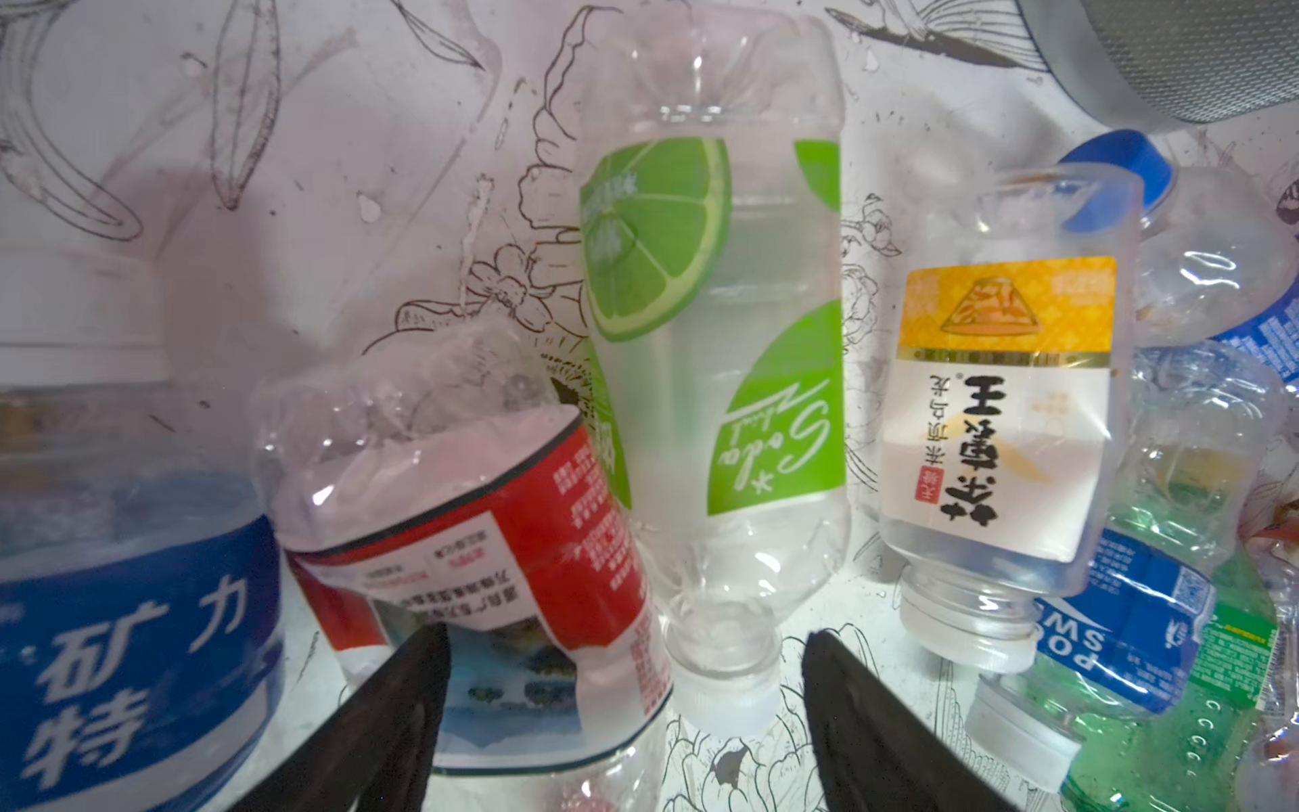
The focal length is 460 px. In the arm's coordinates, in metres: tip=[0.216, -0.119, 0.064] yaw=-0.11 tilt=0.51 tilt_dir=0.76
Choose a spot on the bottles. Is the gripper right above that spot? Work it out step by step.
Bottles: pixel (999, 394)
Where the gripper would land: (628, 655)
Error right in the image: about 0.127 m
Error up in the image: about 0.046 m
Image right, in the arm's axes = (cos(yaw), sin(yaw)) = (cos(-0.11), sin(-0.11)) = (0.994, -0.110)
Image up, in the arm's axes = (-sin(yaw), cos(yaw)) = (0.110, 0.994)
Move = error right * image right + error up * image up = 0.127 * (0.994, -0.110) + 0.046 * (0.110, 0.994) = (0.131, 0.032) m
New position = tip + move = (0.216, -0.119) + (0.131, 0.032) = (0.347, -0.087) m
Distance to move = sqrt(0.131^2 + 0.032^2) = 0.135 m
Lined up (within 0.02 m)? 0.135 >= 0.02, so no
